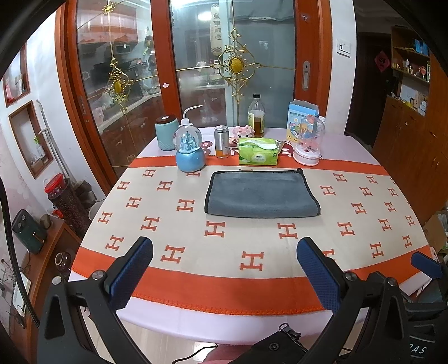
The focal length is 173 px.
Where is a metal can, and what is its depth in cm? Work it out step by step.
Position in the image: (222, 140)
Edges: (220, 125), (223, 158)
Span in pixels = √((223 − 220)² + (158 − 125)²) = 33 px
Actual span ≈ 11.9 cm
Depth = focal length × actual span / span in pixels = 173 × 11.9 / 33 = 62.4 cm
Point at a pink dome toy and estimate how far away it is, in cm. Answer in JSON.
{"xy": [307, 140], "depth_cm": 53.5}
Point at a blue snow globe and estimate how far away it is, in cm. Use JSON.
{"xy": [190, 153], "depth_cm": 53.9}
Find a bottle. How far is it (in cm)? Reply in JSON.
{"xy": [256, 116], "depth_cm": 68.7}
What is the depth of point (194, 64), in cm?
68.7
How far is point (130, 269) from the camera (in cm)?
7.9
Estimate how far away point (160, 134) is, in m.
0.661
